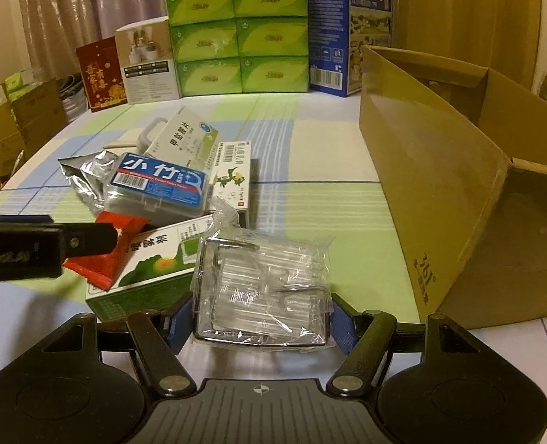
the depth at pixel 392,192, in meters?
0.261 m or so.
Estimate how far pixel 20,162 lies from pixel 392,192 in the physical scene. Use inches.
That's roughly 49.7 in.
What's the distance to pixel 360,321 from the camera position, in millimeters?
Roughly 97 mm.
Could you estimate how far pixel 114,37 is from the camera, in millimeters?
It's 463 mm away.
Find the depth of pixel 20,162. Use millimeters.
Around 832 mm.
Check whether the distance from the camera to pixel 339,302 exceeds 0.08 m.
Yes.
